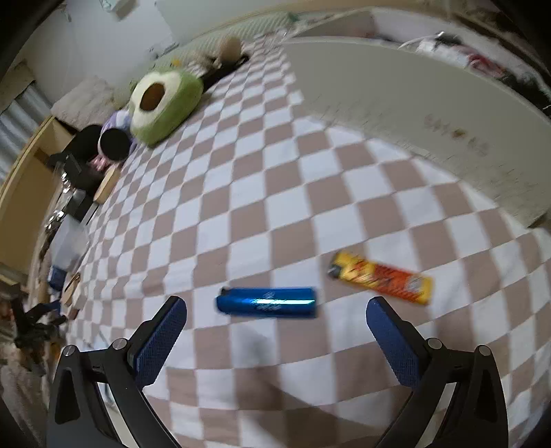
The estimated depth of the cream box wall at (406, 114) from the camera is 14 cm.
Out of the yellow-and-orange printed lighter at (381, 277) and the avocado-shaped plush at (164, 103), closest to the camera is the yellow-and-orange printed lighter.
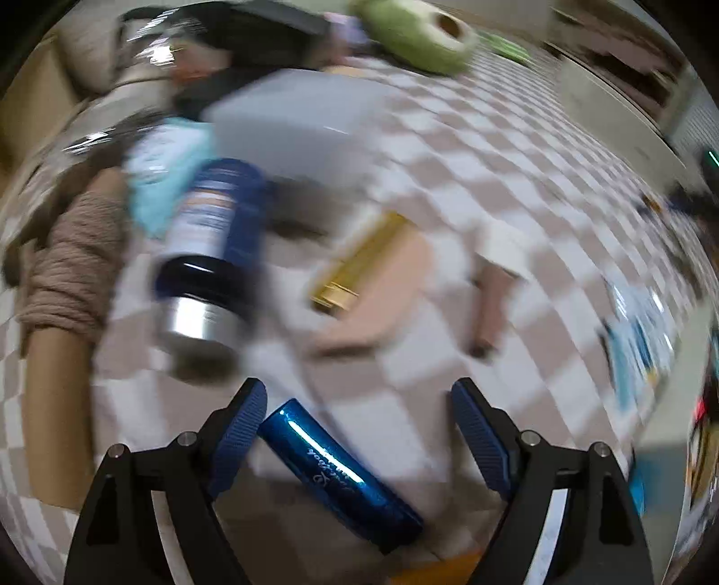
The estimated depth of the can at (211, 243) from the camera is 9 cm.
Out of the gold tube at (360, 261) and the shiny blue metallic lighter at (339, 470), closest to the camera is the shiny blue metallic lighter.
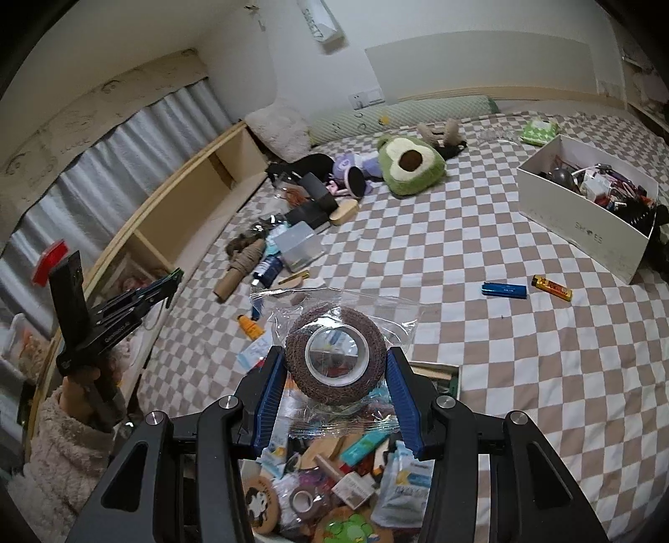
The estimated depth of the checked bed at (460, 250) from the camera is 46 cm.
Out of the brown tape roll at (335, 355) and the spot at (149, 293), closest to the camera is the brown tape roll at (335, 355).
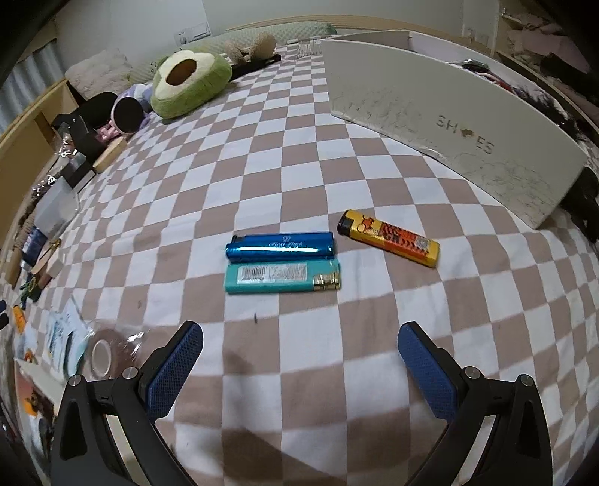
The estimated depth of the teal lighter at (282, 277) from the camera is 15 cm.
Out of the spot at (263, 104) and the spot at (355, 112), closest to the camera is the spot at (355, 112).
